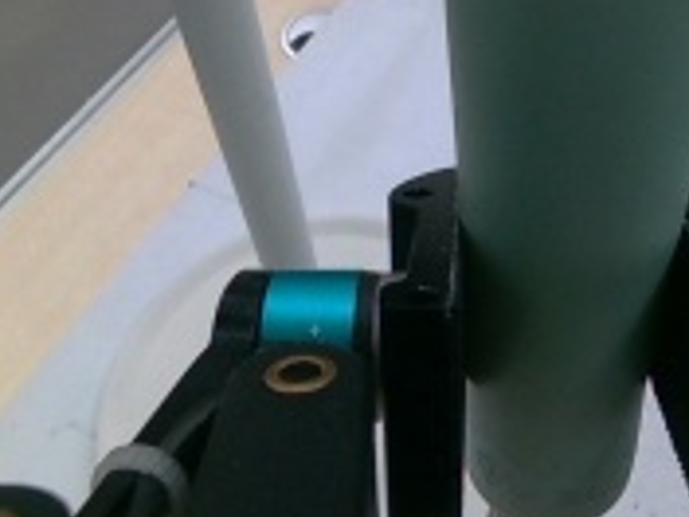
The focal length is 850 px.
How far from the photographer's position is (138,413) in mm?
411

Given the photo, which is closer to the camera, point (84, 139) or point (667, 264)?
point (667, 264)

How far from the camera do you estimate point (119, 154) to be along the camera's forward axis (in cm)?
52.0

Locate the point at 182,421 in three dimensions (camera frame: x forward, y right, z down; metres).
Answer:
(0.075, -0.013, 0.013)

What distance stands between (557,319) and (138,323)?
0.371 m

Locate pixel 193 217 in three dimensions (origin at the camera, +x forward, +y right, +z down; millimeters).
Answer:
(481, -80, -23)

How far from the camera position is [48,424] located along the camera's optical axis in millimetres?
417

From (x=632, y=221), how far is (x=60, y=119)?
1.416 m

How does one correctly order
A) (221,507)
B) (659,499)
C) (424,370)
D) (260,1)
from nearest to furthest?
(221,507), (424,370), (659,499), (260,1)

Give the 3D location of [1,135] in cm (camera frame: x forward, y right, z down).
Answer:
(138.4, -51.7, -19.2)

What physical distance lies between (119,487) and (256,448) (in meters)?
0.012

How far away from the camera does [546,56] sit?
0.067m

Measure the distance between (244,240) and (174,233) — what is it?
0.136ft

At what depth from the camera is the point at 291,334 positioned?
0.272 feet

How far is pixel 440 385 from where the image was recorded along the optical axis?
0.259 feet

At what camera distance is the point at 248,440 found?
0.210 feet

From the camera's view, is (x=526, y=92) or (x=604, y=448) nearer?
(x=526, y=92)

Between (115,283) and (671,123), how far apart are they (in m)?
0.411

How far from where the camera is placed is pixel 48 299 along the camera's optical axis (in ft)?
1.532

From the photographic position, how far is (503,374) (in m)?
0.095

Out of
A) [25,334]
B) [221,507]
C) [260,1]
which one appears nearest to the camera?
[221,507]

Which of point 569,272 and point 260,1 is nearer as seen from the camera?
point 569,272

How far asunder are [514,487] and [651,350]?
27 millimetres
